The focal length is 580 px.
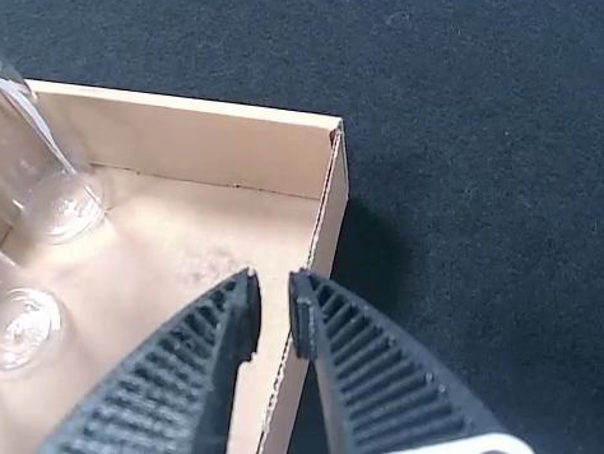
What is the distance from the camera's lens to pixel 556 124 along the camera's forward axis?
0.25m

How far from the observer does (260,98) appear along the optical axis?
0.28 meters

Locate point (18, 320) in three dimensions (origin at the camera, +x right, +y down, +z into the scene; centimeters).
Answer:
(-11.4, 3.8, 23.8)

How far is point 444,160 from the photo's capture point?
246 millimetres

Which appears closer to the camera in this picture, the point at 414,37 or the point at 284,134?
the point at 284,134

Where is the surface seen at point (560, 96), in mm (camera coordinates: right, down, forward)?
(114, -58, 253)

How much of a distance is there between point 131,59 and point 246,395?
19.2 cm

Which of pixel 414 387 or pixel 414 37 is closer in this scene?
pixel 414 387

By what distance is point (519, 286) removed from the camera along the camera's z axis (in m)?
0.22

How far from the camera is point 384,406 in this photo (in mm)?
93

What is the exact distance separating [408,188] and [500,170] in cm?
3.9

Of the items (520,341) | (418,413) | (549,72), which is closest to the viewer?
(418,413)

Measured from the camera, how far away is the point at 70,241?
0.26 meters

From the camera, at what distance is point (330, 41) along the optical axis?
0.945 feet

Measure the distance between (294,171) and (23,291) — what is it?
123 mm

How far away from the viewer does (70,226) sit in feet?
0.84

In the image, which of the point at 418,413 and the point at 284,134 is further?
the point at 284,134

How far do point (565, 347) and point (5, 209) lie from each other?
0.22 metres

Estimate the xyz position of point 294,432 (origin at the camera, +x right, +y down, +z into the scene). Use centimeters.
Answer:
(-0.2, 6.7, 19.2)

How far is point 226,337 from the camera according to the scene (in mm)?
110

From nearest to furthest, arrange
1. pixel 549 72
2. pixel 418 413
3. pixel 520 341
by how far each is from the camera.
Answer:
pixel 418 413, pixel 520 341, pixel 549 72

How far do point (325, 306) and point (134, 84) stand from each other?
0.710 feet

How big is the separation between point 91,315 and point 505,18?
0.23m
